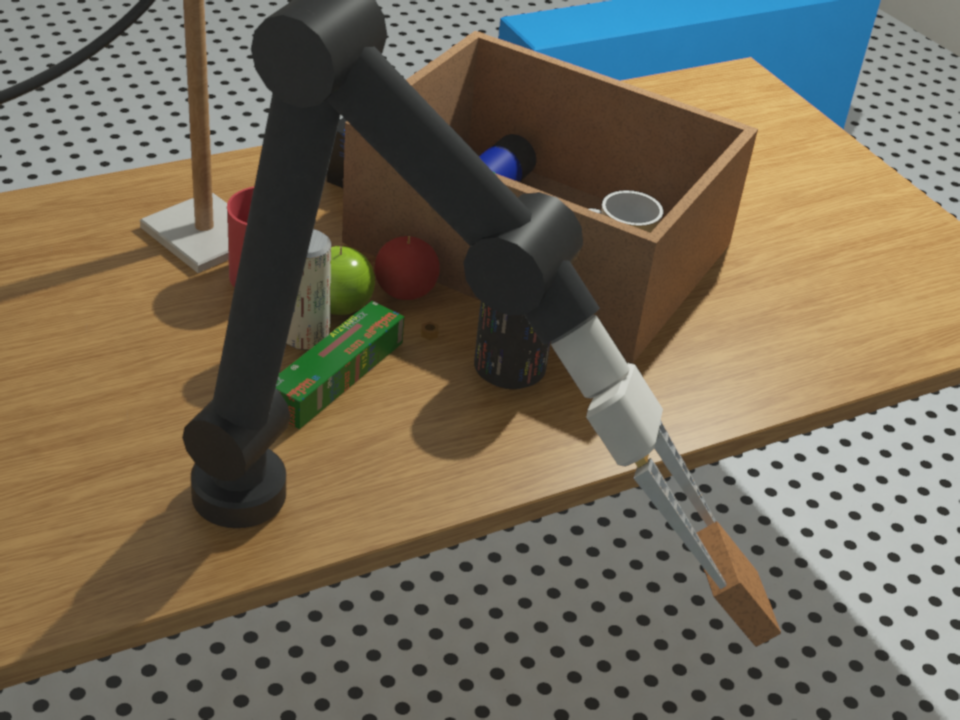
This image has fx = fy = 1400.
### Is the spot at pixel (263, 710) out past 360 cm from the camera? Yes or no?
no

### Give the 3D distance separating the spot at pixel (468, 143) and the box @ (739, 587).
Straight line: 98 cm.

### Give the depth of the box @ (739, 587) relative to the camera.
Depth: 109 cm.

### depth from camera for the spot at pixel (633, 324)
Its depth is about 157 cm.

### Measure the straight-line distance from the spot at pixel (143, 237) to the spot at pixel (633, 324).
Approximately 61 cm.

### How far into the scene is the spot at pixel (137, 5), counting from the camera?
147 cm, roughly.

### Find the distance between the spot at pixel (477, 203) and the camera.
Looks like 107 cm.

